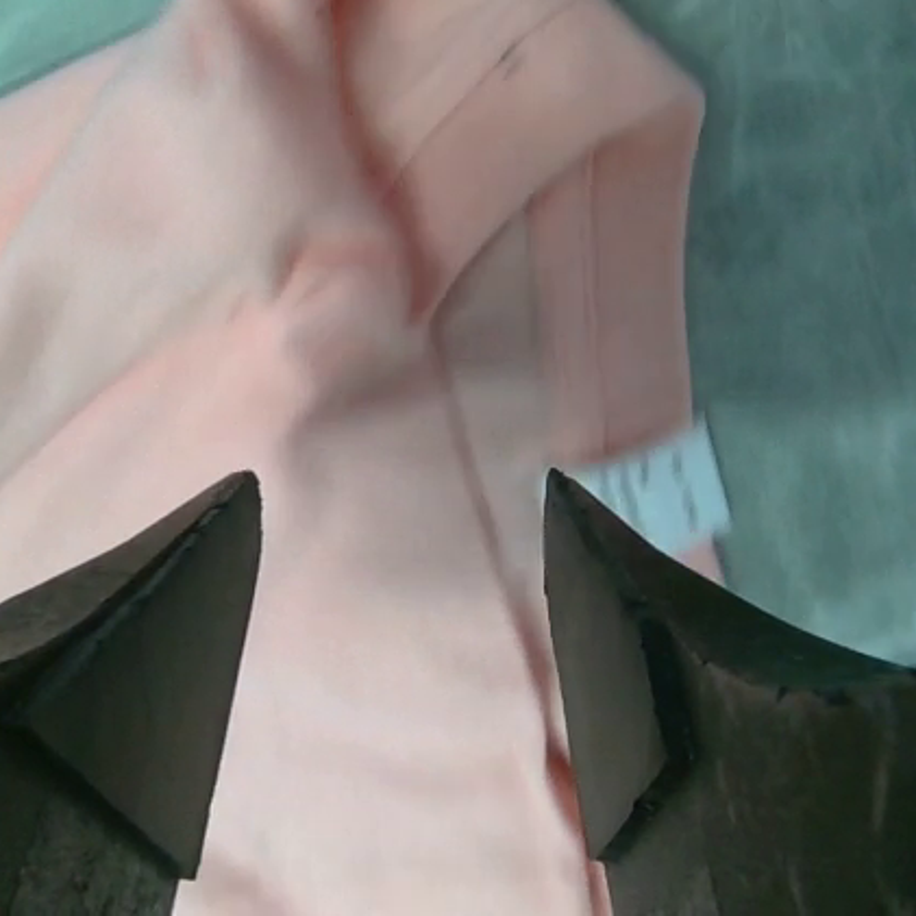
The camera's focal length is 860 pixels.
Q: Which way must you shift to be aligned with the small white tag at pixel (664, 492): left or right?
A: right
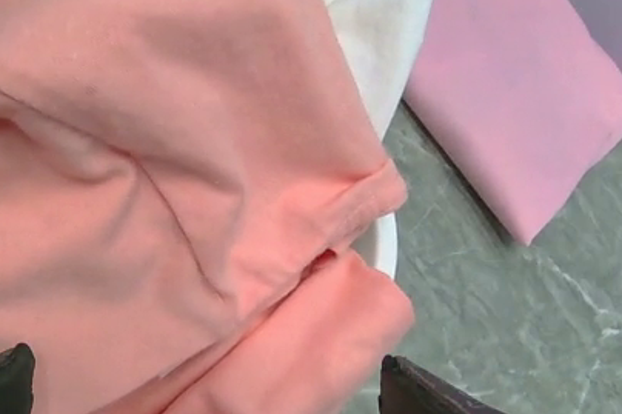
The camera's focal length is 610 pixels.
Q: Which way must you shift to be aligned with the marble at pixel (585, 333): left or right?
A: right
